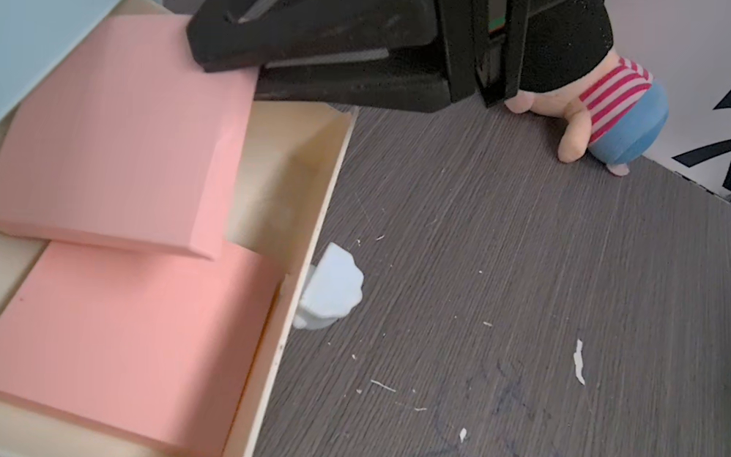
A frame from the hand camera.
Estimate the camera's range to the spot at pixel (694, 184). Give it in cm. 53.0
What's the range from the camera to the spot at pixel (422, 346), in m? 0.325
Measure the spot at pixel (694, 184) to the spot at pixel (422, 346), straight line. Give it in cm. 39.4
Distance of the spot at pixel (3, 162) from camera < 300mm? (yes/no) Yes.
